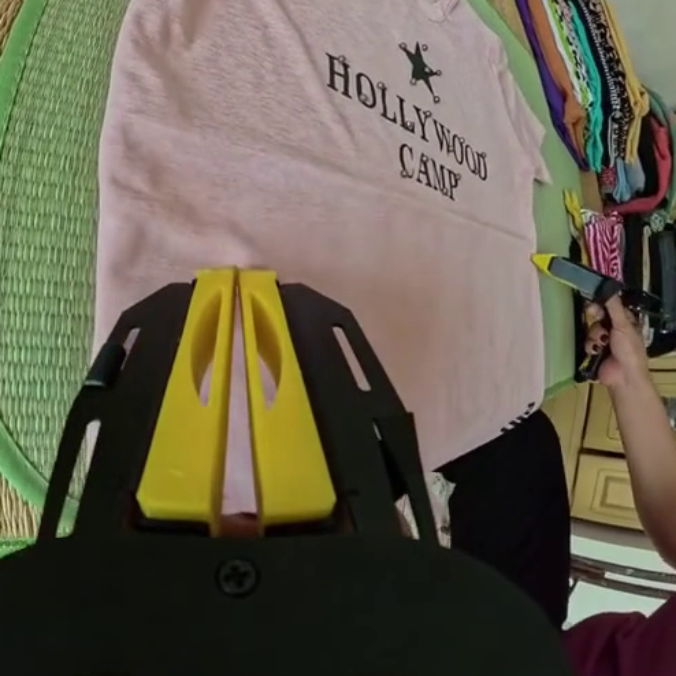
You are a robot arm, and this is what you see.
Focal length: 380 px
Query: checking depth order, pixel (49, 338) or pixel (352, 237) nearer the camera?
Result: Comparing pixel (49, 338) and pixel (352, 237), the smaller distance from the camera belongs to pixel (49, 338).
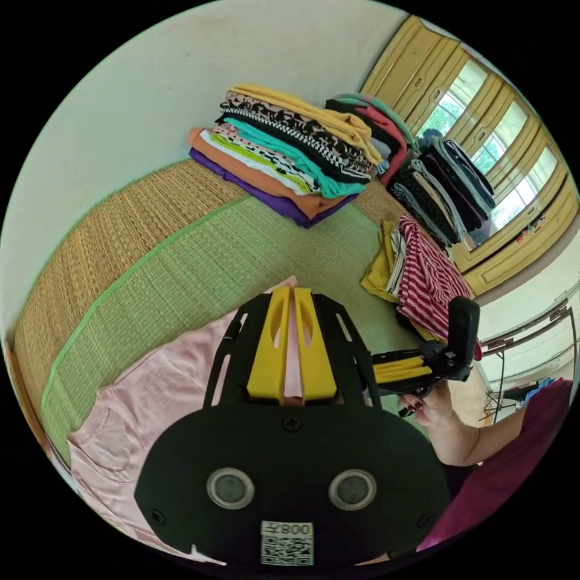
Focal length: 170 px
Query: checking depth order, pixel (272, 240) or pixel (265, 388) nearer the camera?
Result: Comparing pixel (272, 240) and pixel (265, 388), the smaller distance from the camera belongs to pixel (265, 388).
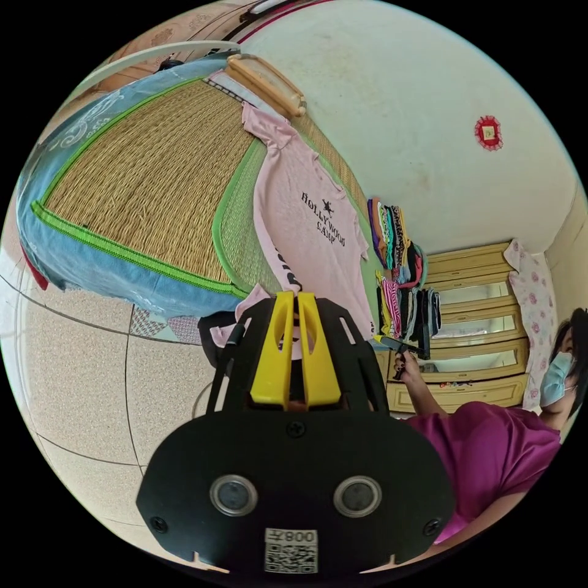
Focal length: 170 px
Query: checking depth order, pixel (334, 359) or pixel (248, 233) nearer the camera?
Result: Comparing pixel (334, 359) and pixel (248, 233), the smaller distance from the camera belongs to pixel (334, 359).
